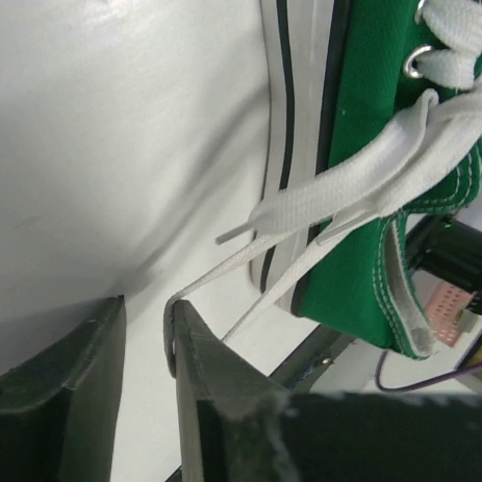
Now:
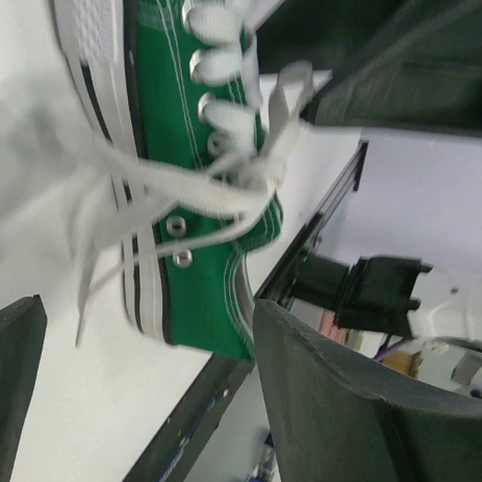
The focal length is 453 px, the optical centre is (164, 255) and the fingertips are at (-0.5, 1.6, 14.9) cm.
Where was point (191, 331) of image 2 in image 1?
[327, 308]
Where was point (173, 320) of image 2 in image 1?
[309, 292]
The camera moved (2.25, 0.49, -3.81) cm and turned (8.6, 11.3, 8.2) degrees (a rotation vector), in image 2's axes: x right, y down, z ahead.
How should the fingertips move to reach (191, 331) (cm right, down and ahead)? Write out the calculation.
Match in image 1: (327, 308)
Lens distortion: small
Without the rotation = (327, 308) rotated by (-8.6, -11.3, -8.2) degrees = (245, 357)
Shift in x = 245 - 191 = 54 px
Pixels from centre = 245 - 164 = 81 px
Depth = (focal length * move right - pixels from centre * move ahead) / shift = (453 * 2.25 - 81 * (-3.81)) / 54 = (1019.25 - (-308.61)) / 54 = 1327.86 / 54 = 24.6 cm
Right of the camera = (x - centre x) * depth / focal length = (191 - 164) * 24.6 / 453 = 1.5 cm
Down from the camera = (y - centre y) * depth / focal length = (331 - 255) * 24.6 / 453 = 4.1 cm
Offset = (right, down, depth) - fingertips = (1.5, 4.1, 24.6) - (-0.5, 1.6, 14.9) = (2.0, 2.5, 9.7) cm
Between the fingers? no
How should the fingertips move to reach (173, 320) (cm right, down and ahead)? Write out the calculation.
Match in image 1: (309, 292)
Lens distortion: small
Without the rotation = (309, 292) rotated by (-8.6, -11.3, -8.2) degrees = (226, 344)
Shift in x = 226 - 173 = 53 px
Pixels from centre = 226 - 164 = 62 px
Depth = (focal length * move right - pixels from centre * move ahead) / shift = (453 * 2.25 - 62 * (-3.81)) / 53 = (1019.25 - (-236.22)) / 53 = 1255.47 / 53 = 23.7 cm
Right of the camera = (x - centre x) * depth / focal length = (173 - 164) * 23.7 / 453 = 0.5 cm
Down from the camera = (y - centre y) * depth / focal length = (320 - 255) * 23.7 / 453 = 3.4 cm
Offset = (right, down, depth) - fingertips = (0.5, 3.4, 23.7) - (-0.5, 1.6, 14.9) = (1.0, 1.8, 8.8) cm
Between the fingers? no
